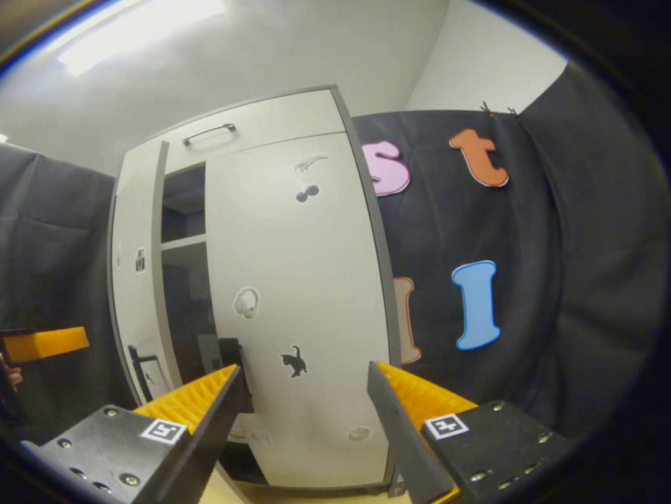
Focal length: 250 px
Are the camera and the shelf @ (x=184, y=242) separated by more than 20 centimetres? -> Yes.
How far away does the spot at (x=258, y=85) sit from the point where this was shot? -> ~114.6 centimetres.
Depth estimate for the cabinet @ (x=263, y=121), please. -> ~40.7 centimetres.
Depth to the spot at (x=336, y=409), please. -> ~30.3 centimetres.
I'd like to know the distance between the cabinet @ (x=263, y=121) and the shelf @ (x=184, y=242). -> ~31.0 centimetres.
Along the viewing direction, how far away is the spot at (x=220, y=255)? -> ~35.8 centimetres.
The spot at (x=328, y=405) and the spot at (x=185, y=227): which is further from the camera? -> The spot at (x=185, y=227).
